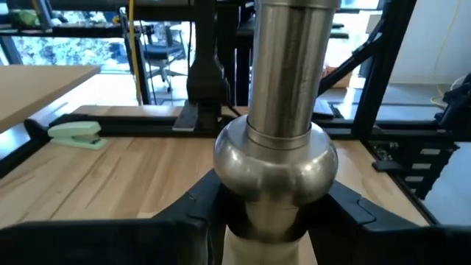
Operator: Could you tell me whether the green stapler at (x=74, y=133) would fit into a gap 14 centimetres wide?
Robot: yes
